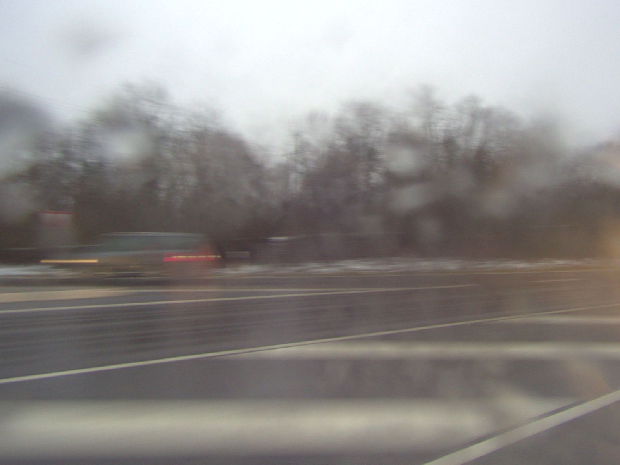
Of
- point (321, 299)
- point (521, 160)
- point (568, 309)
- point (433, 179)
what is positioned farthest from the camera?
point (521, 160)

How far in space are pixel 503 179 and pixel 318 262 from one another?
14.5 m

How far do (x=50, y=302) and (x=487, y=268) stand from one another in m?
19.0

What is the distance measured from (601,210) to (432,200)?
14684 mm

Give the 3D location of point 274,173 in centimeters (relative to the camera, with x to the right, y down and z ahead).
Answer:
(-199, -320, 2141)

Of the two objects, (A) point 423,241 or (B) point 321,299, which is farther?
(A) point 423,241

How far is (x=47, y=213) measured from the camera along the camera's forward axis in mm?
16804

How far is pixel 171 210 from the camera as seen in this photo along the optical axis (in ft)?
68.4

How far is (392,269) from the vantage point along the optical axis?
20147 millimetres

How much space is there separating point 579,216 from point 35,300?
31965 mm

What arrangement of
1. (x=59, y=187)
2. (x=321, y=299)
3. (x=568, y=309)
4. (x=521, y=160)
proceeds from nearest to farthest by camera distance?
(x=568, y=309), (x=321, y=299), (x=59, y=187), (x=521, y=160)

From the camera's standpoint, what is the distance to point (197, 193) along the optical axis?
2121cm

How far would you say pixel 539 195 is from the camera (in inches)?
1030

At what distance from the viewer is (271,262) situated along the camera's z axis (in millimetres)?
20488

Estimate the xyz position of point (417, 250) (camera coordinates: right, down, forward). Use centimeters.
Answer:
(648, 105, 2272)

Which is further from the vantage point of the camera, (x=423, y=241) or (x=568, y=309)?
(x=423, y=241)

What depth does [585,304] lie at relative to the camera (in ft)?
28.6

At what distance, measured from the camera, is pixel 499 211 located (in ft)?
81.3

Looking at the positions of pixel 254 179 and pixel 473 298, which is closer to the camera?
pixel 254 179

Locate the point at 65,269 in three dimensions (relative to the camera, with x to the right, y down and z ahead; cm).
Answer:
(-1267, 185, 2034)

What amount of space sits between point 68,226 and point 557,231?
94.2 feet

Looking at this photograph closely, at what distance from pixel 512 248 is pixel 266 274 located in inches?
677

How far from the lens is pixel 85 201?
69.7ft
